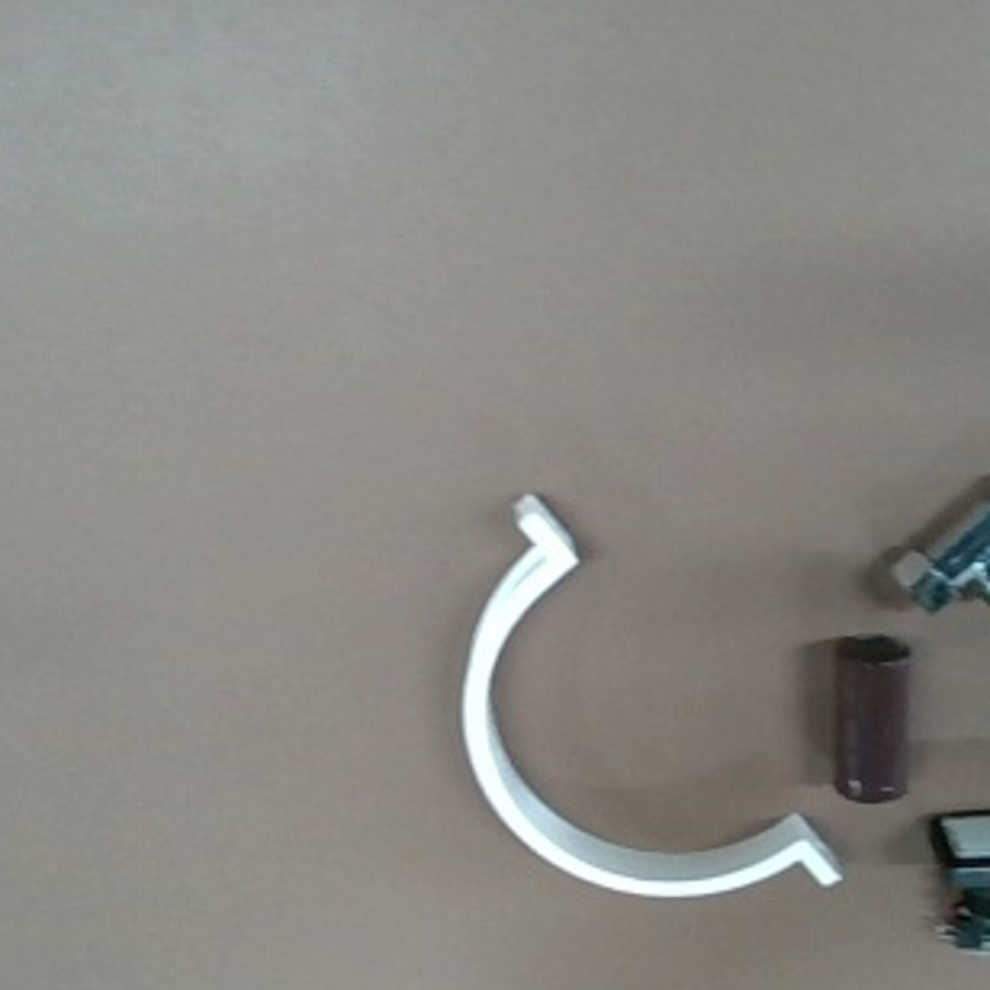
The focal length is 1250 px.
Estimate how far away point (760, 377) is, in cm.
45.7
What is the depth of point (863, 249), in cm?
44.0
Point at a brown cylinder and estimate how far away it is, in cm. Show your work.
Position in the image: (872, 663)
Edges: (874, 634), (874, 801)
Apparent size = 801 - 634 = 167 px
True size ~ 6.6 cm
Distance = focal length * true size / apparent size = 1250 * 6.6 / 167 = 49.4 cm
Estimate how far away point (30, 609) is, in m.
0.491
